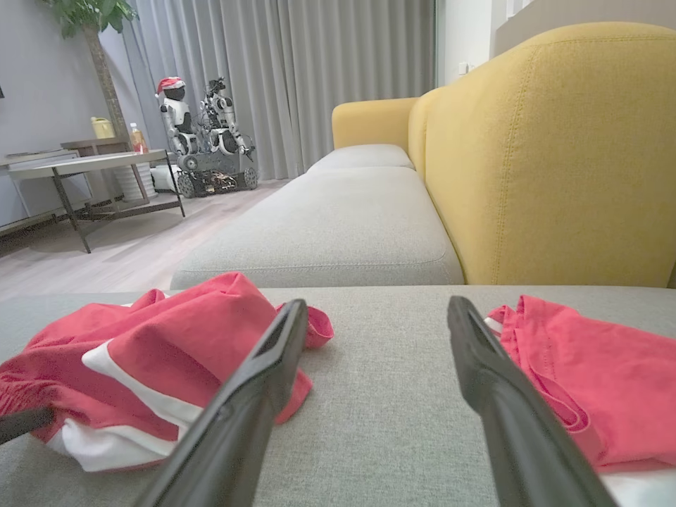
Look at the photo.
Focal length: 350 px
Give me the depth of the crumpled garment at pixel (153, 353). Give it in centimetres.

approx. 20.7 centimetres

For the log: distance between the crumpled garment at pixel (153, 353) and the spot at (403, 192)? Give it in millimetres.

approx. 884 millimetres

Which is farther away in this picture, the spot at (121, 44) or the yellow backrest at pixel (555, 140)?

the spot at (121, 44)

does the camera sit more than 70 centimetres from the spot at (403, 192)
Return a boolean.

true

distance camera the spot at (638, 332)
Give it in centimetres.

approx. 20.8 centimetres

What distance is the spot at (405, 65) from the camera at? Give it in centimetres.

approx. 340.5 centimetres

